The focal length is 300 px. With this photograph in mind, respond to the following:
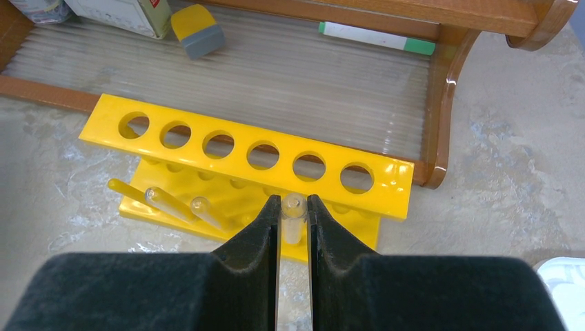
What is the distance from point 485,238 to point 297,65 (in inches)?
10.05

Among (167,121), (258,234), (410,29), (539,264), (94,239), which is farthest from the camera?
(410,29)

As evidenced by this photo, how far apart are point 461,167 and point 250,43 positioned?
10.38 inches

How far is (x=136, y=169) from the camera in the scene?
27.8 cm

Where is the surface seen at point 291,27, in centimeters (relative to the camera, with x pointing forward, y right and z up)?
(34.9, -0.8, 16.6)

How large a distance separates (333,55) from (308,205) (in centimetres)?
25.3

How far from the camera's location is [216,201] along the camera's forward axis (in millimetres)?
266

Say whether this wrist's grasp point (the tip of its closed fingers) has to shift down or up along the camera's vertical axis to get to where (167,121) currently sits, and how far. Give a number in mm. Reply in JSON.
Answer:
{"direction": "up", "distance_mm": 49}

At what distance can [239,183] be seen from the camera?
10.68 inches

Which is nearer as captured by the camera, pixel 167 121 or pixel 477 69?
pixel 167 121

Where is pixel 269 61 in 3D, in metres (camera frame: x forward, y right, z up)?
(0.334, -0.032, 0.122)

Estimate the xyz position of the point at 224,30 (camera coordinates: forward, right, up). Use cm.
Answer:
(34.9, -8.7, 16.4)

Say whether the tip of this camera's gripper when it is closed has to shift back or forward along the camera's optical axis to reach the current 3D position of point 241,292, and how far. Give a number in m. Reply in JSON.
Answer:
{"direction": "back", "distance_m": 0.100}

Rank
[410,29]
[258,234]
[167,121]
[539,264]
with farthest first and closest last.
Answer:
[410,29]
[539,264]
[167,121]
[258,234]

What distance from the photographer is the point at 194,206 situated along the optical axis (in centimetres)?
18.9

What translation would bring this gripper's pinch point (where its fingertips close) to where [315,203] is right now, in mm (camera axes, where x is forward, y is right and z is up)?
(-21, 9, 1)

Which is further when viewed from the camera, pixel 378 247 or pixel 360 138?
pixel 360 138

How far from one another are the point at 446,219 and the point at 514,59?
21.4 centimetres

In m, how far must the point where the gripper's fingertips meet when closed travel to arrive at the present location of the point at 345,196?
0.049

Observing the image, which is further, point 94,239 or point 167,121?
point 94,239

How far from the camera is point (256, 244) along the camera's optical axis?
0.279ft

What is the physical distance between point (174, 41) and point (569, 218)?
0.446 metres

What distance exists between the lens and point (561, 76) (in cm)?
32.8

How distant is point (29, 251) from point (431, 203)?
0.371 meters

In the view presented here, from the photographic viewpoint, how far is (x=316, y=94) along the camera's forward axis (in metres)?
0.320

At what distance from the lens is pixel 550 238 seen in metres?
0.266

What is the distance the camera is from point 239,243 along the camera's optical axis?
87 millimetres
